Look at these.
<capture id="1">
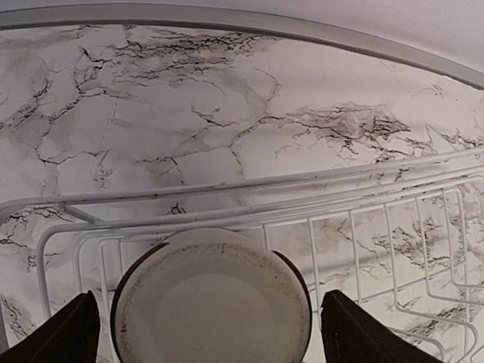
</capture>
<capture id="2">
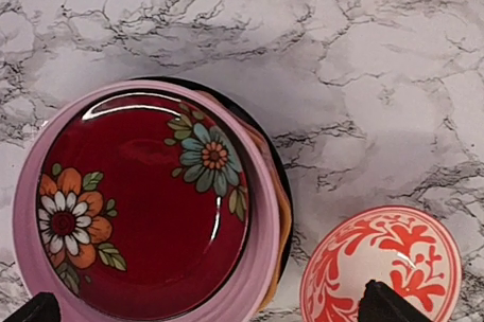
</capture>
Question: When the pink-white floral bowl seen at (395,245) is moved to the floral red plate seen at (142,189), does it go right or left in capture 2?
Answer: Left.

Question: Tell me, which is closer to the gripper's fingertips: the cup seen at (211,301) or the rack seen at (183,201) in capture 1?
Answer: The cup.

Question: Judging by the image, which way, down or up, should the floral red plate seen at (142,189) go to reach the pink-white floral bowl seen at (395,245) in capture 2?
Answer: Down.

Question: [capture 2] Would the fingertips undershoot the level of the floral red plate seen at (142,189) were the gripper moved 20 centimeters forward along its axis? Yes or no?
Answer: No.

